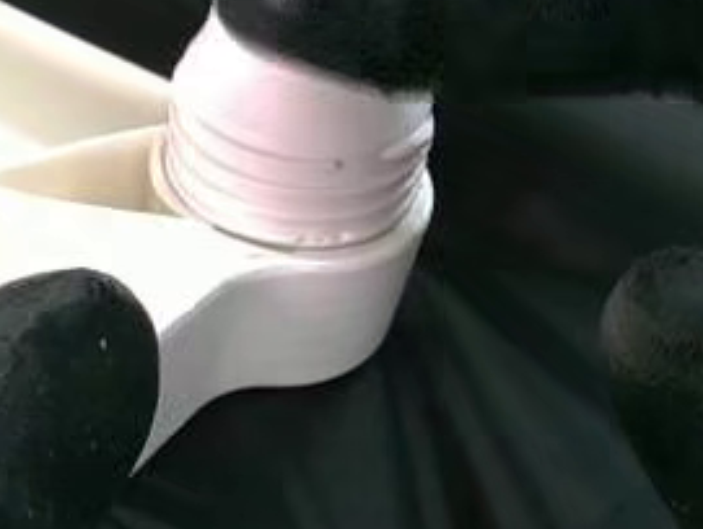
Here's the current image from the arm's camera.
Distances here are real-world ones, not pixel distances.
The straight-line distance between the spot at pixel (229, 462) and the spot at pixel (53, 493) is 0.140 m.
The distance from the camera to the spot at pixel (229, 462) is 0.210 m.
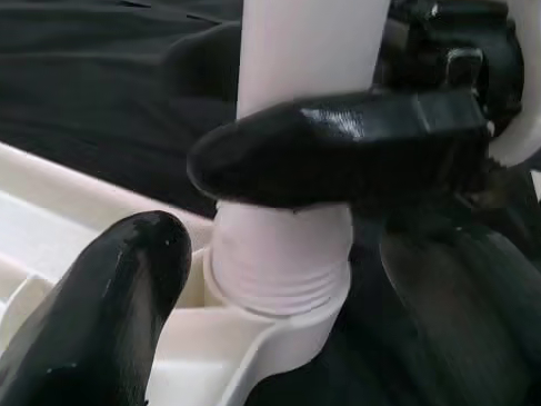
The straight-line distance between the spot at pixel (77, 214) and the spot at pixel (324, 362) is 0.128 m.
The distance from the camera to the spot at pixel (331, 303) is 0.168 m.
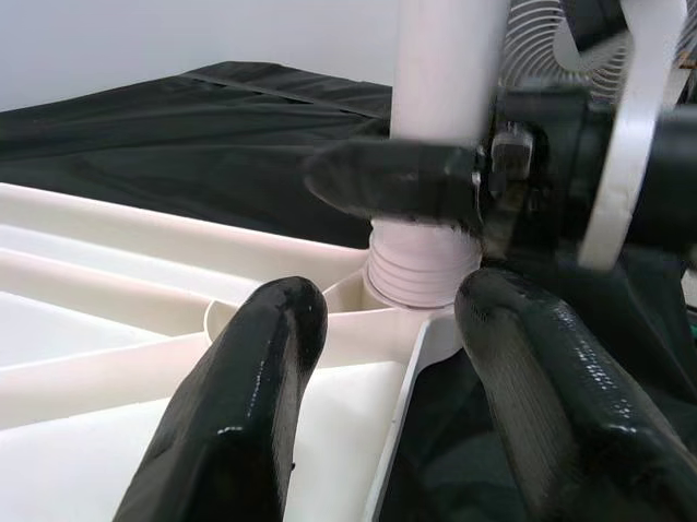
The straight-line distance between the spot at pixel (2, 303) and the spot at pixel (530, 336) is 0.272 m.
The distance from the camera to the spot at pixel (378, 307) is 0.211 m.
